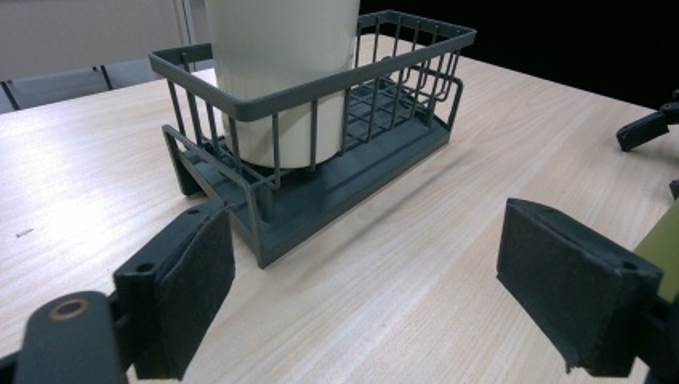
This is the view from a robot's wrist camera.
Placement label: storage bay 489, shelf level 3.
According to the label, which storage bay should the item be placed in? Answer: The item should be placed in storage bay 489.
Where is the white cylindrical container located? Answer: The white cylindrical container is standing in the dark grey basket.
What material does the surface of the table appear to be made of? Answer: It appears to be made of wood or a wood-grain laminate.
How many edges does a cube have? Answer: A cube has twelve edges.
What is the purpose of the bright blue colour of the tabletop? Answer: The tabletop is pale beige, not blue.
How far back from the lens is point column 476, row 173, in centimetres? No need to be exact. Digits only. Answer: 31
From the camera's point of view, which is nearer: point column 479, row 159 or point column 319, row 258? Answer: point column 319, row 258
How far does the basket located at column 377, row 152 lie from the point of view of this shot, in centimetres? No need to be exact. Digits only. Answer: 28
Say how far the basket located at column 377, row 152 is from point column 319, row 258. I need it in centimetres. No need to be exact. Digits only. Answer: 11
